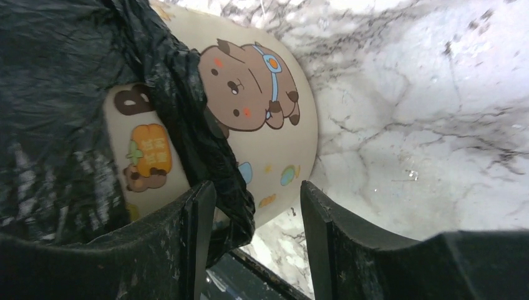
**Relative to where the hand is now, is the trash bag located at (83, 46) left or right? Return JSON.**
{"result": "left"}

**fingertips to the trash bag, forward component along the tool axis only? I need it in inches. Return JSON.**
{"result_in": 1.1}

